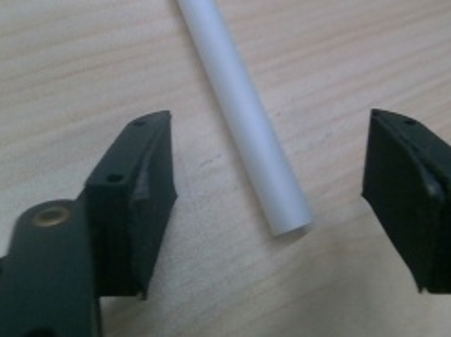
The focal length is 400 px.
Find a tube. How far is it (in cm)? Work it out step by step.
Position in the image: (229, 69)
Edges: (205, 67), (237, 53)
Size in the image = sqrt((237 - 205)^2 + (67 - 53)^2) = 35 px
Actual size ≈ 1.1 cm
Depth = focal length * actual size / size in the image = 400 * 1.1 / 35 = 12.6 cm
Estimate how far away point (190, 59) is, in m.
0.135
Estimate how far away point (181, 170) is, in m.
0.116
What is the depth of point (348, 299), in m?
0.109
